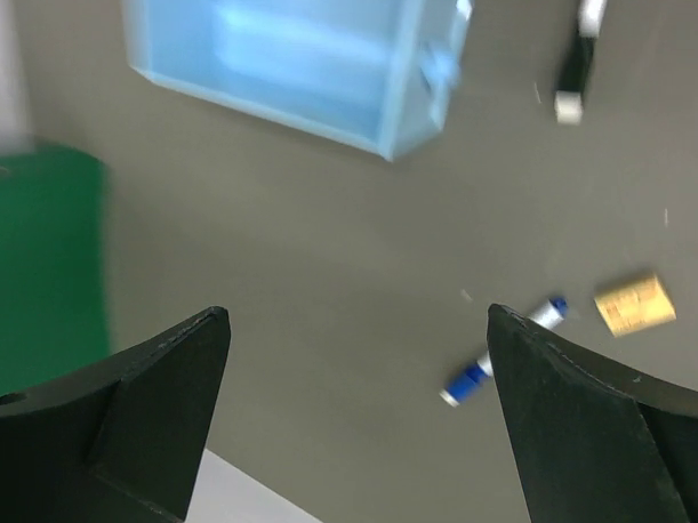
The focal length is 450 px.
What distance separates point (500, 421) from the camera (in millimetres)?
324

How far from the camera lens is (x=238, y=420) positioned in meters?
0.479

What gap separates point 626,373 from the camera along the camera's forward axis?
0.088 meters

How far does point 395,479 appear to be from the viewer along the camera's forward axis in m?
0.398

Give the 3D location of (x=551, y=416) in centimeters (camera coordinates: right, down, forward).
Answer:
(4.5, 3.5, 9.9)

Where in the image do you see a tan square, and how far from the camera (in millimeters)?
(634,303), 241 millimeters

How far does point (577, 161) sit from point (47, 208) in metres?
0.417

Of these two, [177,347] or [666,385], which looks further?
[177,347]

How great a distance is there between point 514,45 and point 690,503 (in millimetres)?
232

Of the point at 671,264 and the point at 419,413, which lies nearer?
the point at 671,264

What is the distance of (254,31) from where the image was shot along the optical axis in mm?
298

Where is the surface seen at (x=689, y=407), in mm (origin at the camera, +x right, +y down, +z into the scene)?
(53, 22, 68)

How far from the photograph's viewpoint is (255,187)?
35.2 centimetres

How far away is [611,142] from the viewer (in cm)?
23.0

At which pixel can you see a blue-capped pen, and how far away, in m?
[472, 378], 0.311 m

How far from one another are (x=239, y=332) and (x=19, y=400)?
0.354m

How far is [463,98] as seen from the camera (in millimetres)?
256

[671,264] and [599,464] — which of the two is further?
[671,264]

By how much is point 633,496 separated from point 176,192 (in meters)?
0.394
